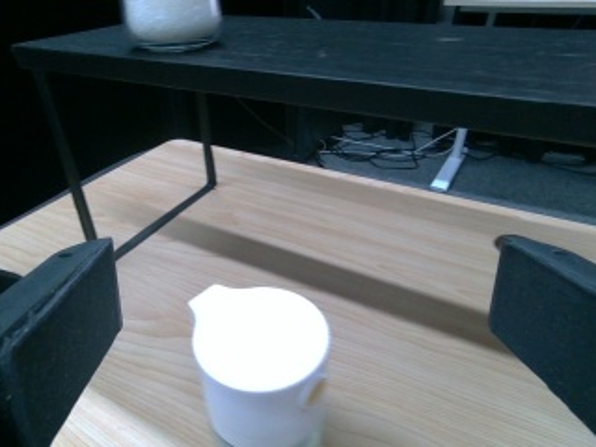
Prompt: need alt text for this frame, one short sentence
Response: A robot gripper reaches toward a white spouted container on a wooden table beside a black raised shelf.

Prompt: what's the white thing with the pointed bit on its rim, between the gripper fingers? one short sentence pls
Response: It looks like a white lidded cup or small pitcher with a spout.

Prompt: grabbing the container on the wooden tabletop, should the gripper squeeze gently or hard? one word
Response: Gently

Prompt: Give me the depth of the spot at (170, 23). (Unit: cm)
Response: Roughly 25 cm.

Prompt: Work out how far the point at (246, 179) is from the camera's viewpoint. (Unit: cm)
Response: Roughly 56 cm.

